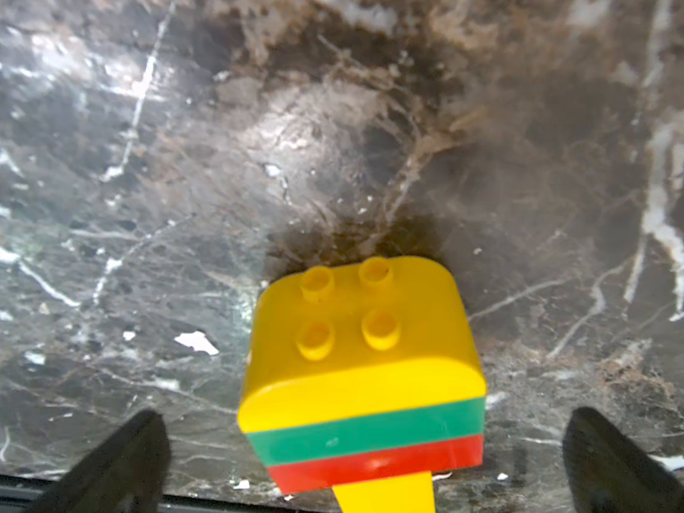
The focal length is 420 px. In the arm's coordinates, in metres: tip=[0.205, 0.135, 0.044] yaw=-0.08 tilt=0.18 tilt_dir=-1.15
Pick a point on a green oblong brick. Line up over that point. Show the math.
Green oblong brick: pixel (452, 420)
Spot straight below the gripper: (366, 400)
Gap right in the picture: about 0.022 m
Gap up in the picture: about -0.012 m
Picture right, in the arm's axes = (cos(yaw), sin(yaw)) = (cos(-0.08), sin(-0.08)) = (0.997, -0.080)
Picture up, in the arm's axes = (-sin(yaw), cos(yaw)) = (0.080, 0.997)
Move = gap right * picture right + gap up * picture up = 0.022 * (0.997, -0.080) + (-0.012) * (0.080, 0.997) = (0.021, -0.014) m
Target = tip + move = (0.205, 0.135) + (0.021, -0.014) = (0.226, 0.121) m
Distance to move = sqrt(0.021^2 + (-0.014)^2) = 0.025 m
Already lined up (within 0.02 m)? 0.025 >= 0.02, so no
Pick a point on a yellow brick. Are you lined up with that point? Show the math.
Yellow brick: pixel (329, 371)
Spot straight below the gripper: (366, 400)
Gap right in the picture: about -0.009 m
Gap up in the picture: about 0.010 m
Picture right, in the arm's axes = (cos(yaw), sin(yaw)) = (cos(-0.08), sin(-0.08)) = (0.997, -0.080)
Picture up, in the arm's axes = (-sin(yaw), cos(yaw)) = (0.080, 0.997)
Move = gap right * picture right + gap up * picture up = -0.009 * (0.997, -0.080) + 0.010 * (0.080, 0.997) = (-0.008, 0.011) m
Target = tip + move = (0.205, 0.135) + (-0.008, 0.011) = (0.197, 0.146) m
Distance to move = sqrt((-0.008)^2 + 0.011^2) = 0.014 m
Lined up (within 0.02 m)? 0.014 < 0.02, so yes
